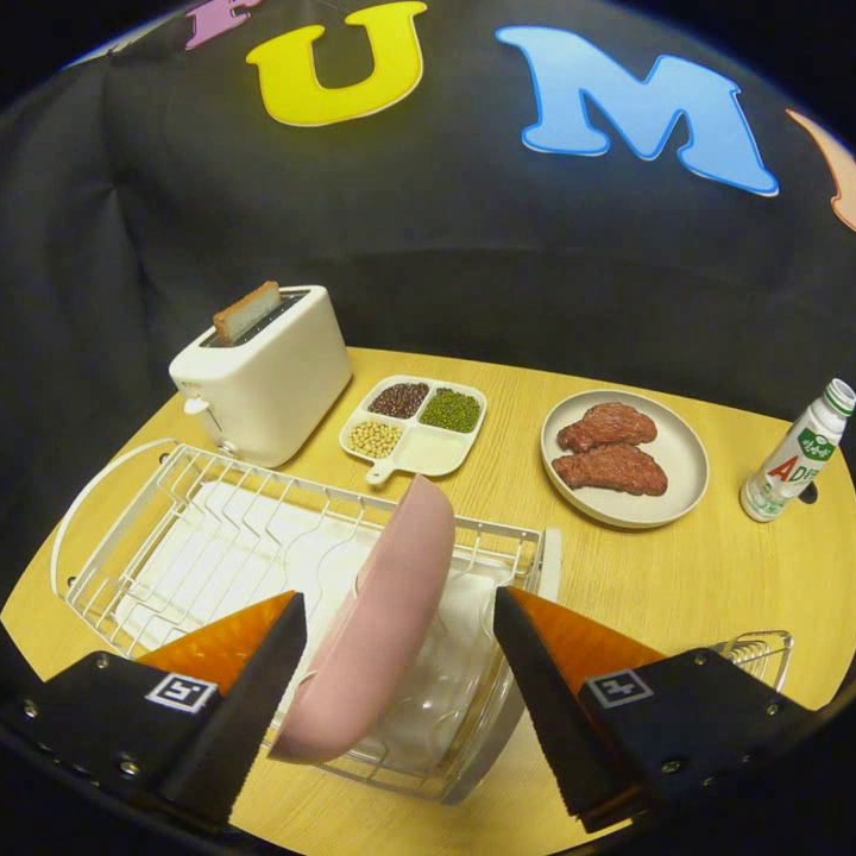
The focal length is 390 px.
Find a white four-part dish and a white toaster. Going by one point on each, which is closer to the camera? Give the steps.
White four-part dish: at (428, 454), depth ~ 42.4 cm
White toaster: at (264, 375), depth ~ 38.3 cm
Depths: 38.3 < 42.4
Answer: white toaster
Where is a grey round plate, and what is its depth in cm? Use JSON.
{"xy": [680, 482], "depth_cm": 34.4}
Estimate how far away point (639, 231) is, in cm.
36.1
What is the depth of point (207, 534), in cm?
37.4
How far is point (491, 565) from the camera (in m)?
0.32
